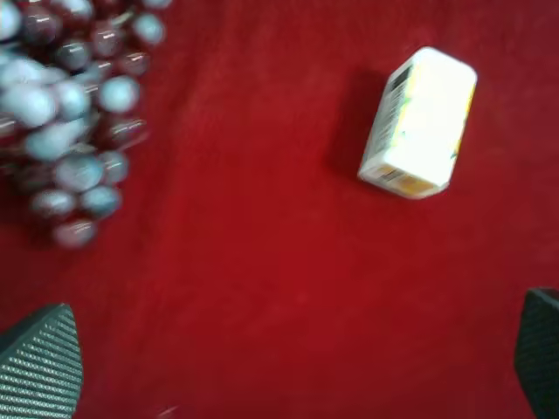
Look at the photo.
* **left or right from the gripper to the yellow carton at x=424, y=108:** right
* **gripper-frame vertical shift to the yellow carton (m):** up 0.003
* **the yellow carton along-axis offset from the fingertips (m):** 0.211
